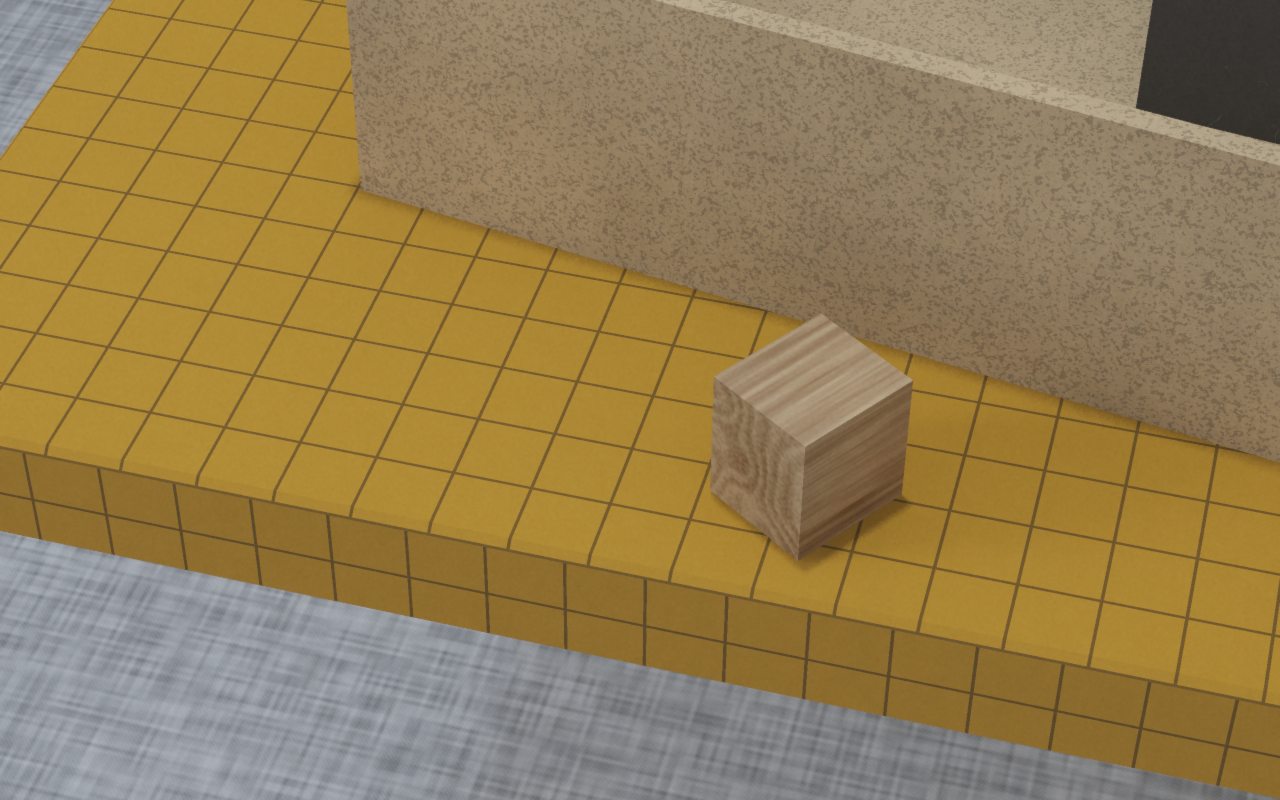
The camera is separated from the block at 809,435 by 54.9 centimeters.
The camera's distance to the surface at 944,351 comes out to 61.0 centimeters.
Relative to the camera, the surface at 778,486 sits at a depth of 56.1 centimeters.
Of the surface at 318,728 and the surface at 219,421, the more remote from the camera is the surface at 318,728.
